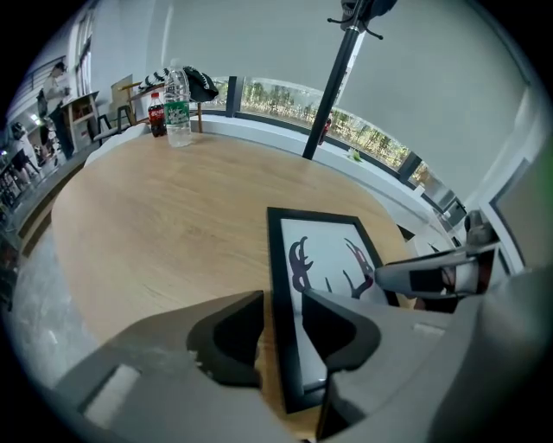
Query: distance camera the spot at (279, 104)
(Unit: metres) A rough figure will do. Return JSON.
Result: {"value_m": 0.85}
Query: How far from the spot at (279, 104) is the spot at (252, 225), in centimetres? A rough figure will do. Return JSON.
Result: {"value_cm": 121}
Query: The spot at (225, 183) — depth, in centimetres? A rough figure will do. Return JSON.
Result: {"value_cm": 19}
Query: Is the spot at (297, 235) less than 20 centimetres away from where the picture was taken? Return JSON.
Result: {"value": true}
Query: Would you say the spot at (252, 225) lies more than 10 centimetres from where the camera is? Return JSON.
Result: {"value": true}
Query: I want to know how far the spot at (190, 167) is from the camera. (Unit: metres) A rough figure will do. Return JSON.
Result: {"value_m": 0.21}
